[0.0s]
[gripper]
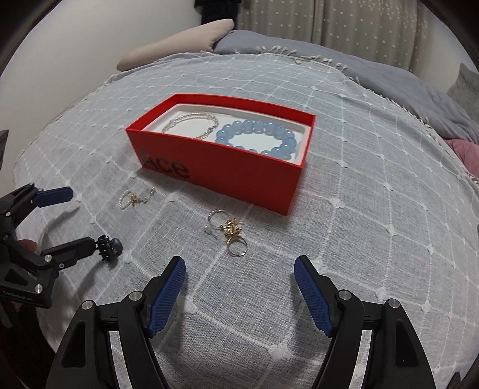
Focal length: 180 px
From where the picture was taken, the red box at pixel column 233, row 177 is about 14.7 cm away.
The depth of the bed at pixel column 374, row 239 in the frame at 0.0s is 14.0 cm.
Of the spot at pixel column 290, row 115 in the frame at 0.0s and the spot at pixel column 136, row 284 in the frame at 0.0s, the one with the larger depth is the spot at pixel column 290, row 115 in the frame at 0.0s.
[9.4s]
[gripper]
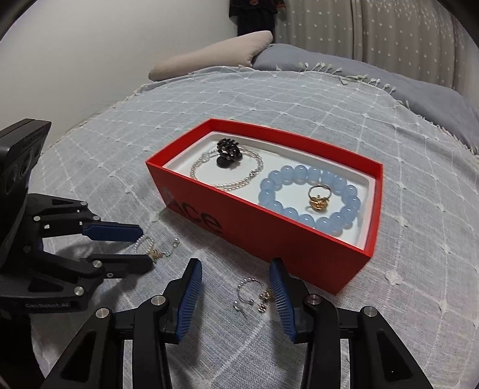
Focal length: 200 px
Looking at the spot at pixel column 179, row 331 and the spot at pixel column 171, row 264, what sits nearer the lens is the spot at pixel column 179, row 331.
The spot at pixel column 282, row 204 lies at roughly 13.1 cm from the camera.
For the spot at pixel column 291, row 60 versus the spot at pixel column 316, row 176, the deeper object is the spot at pixel column 291, row 60.
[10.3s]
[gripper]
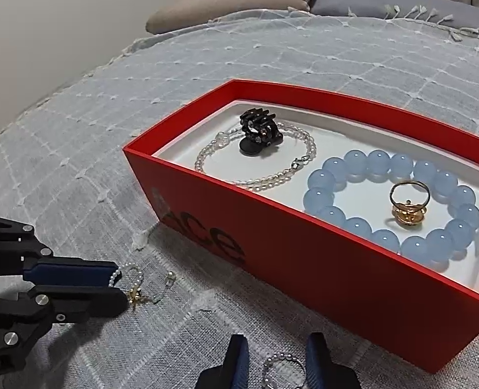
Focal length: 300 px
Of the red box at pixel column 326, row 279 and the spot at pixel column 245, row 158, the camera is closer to the red box at pixel column 326, row 279.
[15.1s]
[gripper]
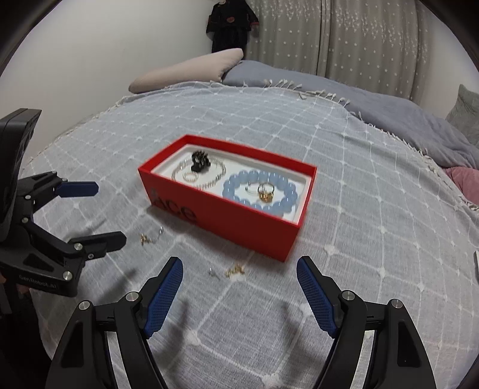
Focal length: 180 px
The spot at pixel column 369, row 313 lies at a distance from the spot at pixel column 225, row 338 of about 10.8 cm.
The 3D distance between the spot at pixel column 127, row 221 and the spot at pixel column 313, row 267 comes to 20.8 cm.
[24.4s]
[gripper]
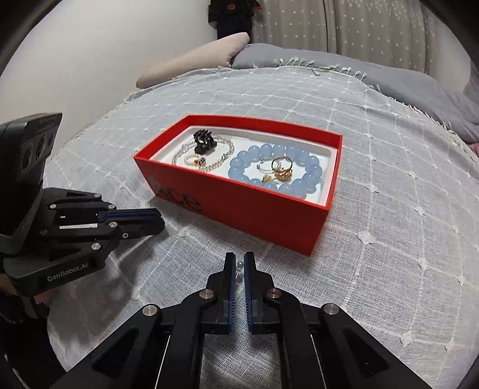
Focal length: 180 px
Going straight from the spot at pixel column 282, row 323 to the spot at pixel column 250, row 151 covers 13.5 cm.
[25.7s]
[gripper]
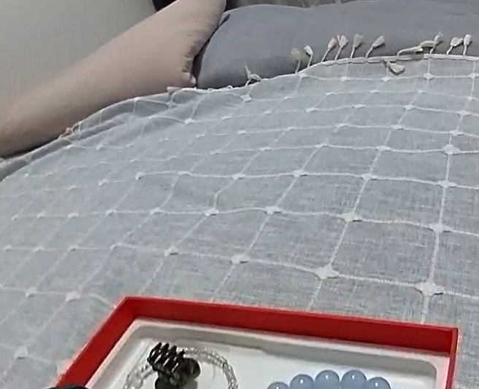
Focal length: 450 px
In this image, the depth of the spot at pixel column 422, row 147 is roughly 43.5 cm.
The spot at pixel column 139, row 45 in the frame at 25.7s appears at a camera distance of 97.3 cm.
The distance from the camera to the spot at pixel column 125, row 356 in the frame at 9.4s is 8.4 cm.
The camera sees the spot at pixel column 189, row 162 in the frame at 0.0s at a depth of 15.6 cm.
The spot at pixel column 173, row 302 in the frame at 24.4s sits 12.1 cm from the camera.
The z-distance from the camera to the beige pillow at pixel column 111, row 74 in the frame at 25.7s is 94.1 cm.
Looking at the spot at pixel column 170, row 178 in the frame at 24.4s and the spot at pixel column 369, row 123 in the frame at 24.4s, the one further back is the spot at pixel column 369, row 123 in the frame at 24.4s.
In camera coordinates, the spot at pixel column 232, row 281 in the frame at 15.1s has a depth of 15.7 cm.
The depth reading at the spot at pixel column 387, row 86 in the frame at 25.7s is 64.5 cm.
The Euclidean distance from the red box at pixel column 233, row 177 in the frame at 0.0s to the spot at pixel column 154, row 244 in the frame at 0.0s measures 8.8 cm.
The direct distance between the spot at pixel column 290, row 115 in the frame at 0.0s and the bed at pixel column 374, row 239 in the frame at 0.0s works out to 15.0 cm.
